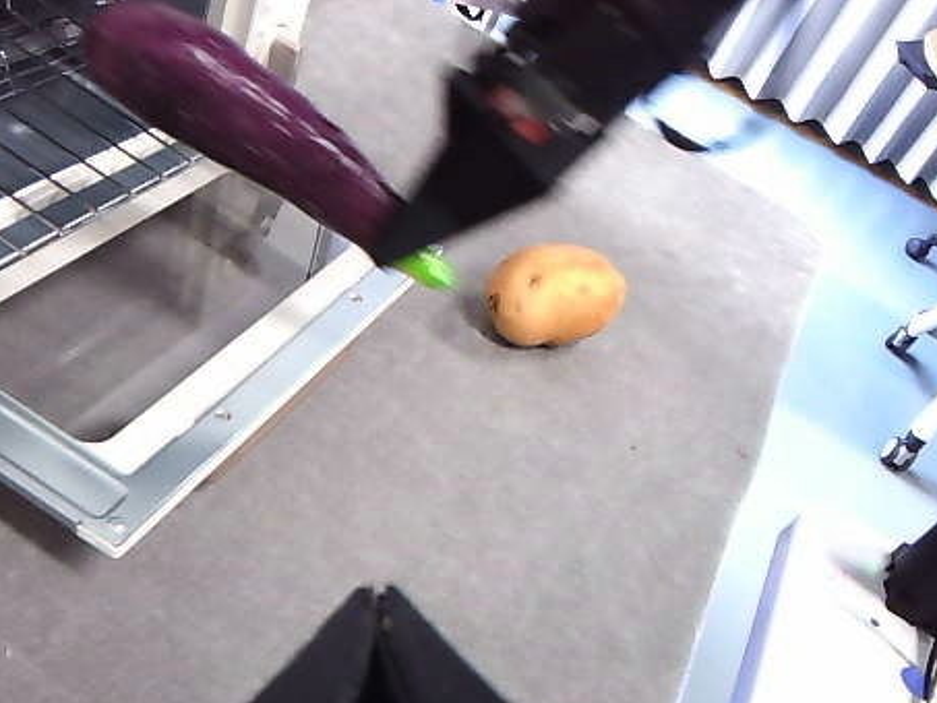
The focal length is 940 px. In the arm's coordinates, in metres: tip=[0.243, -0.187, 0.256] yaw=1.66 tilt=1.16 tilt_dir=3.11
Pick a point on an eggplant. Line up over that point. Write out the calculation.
Eggplant: at (243, 114)
Spot straight below the gripper: below the image
Offset right in the image ≈ -0.034 m
Offset up in the image ≈ 0.259 m
Image right, in the arm's axes = (cos(yaw), sin(yaw)) = (cos(1.66), sin(1.66)) = (-0.089, 0.996)
Image up, in the arm's axes = (-sin(yaw), cos(yaw)) = (-0.996, -0.089)
Move = offset right × image right + offset up × image up = -0.034 × (-0.089, 0.996) + 0.259 × (-0.996, -0.089) = (-0.255, -0.057) m
Target = tip + move = (0.243, -0.187) + (-0.255, -0.057) = (-0.012, -0.244) m
Length of the move = √((-0.255)² + (-0.057)²) = 0.261 m
Lined up before moving (within 0.02 m)? 0.261 ≥ 0.02, so no
